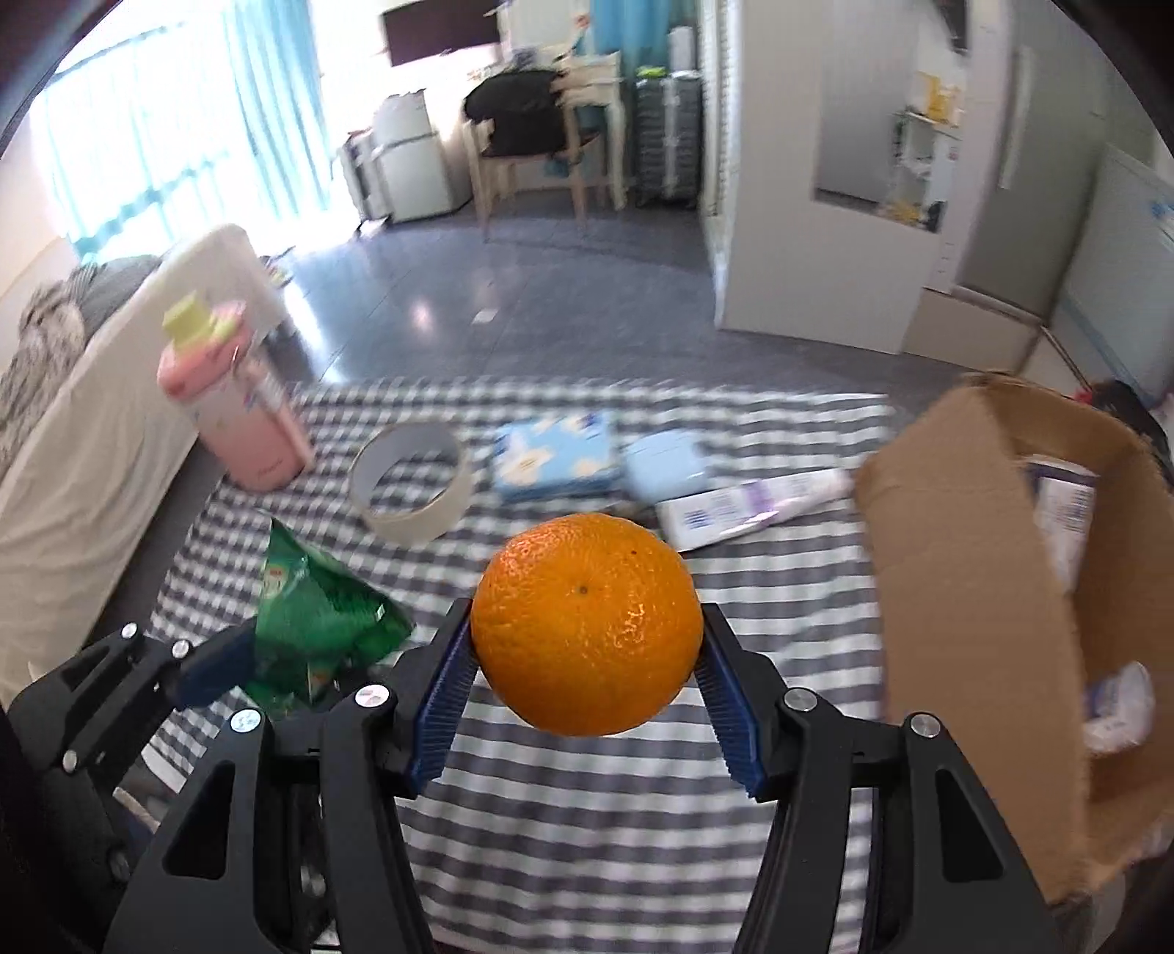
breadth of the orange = 5.1 centimeters
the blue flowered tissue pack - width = 7.2 centimeters
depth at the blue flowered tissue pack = 27.0 centimeters
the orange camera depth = 8.8 centimeters
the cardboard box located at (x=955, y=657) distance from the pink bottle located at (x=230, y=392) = 44.0 centimeters
